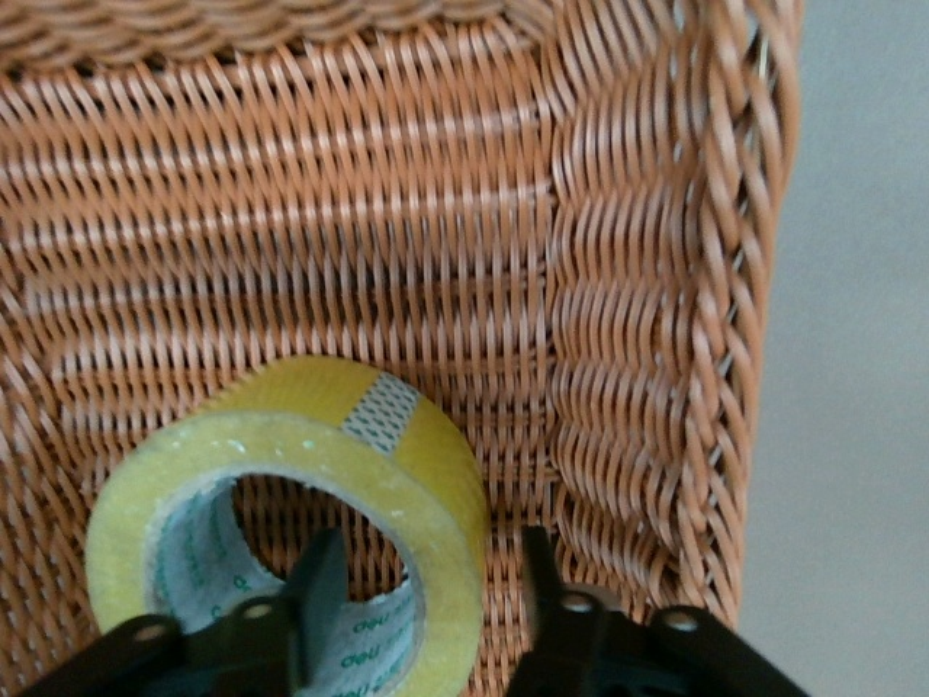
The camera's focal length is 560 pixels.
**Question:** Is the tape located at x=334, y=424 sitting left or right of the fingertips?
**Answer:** left

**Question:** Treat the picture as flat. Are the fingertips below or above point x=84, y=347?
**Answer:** below

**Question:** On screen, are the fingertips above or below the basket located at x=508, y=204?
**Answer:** below

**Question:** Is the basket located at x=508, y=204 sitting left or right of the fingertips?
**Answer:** right

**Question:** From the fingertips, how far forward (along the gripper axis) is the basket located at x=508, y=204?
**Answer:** 1.0 cm

